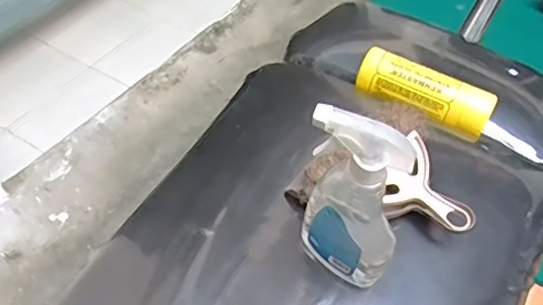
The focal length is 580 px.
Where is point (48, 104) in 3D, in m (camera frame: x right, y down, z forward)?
(-0.758, -0.163, 1.972)

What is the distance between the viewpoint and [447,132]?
2.646 feet

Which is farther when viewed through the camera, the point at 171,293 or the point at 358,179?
the point at 171,293

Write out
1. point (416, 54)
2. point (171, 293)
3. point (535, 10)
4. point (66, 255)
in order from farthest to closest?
point (535, 10)
point (66, 255)
point (416, 54)
point (171, 293)

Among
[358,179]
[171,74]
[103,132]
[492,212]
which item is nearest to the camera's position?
[358,179]

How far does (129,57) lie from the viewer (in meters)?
2.187

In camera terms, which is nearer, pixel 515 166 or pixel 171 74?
pixel 515 166

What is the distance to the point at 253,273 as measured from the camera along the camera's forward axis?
62.3 centimetres

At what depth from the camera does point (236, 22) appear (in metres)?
1.894

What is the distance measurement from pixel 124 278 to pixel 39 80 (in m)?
1.644

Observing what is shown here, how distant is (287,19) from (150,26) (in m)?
0.624

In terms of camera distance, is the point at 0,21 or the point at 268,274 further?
the point at 0,21

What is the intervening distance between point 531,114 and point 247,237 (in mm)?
555

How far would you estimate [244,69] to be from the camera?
1.768m

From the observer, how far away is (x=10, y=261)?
1249 millimetres

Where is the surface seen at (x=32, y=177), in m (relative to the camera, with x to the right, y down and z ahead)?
(-0.575, 0.061, 1.396)

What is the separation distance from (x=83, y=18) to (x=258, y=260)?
1978 mm

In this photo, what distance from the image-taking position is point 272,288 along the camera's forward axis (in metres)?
0.615

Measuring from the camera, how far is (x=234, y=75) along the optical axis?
174.2 centimetres

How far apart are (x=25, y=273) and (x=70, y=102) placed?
887 mm

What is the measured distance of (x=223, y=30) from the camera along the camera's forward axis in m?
1.867

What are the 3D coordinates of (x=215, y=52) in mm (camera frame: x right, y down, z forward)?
(-174, -310, 1810)

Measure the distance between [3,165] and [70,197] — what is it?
410mm
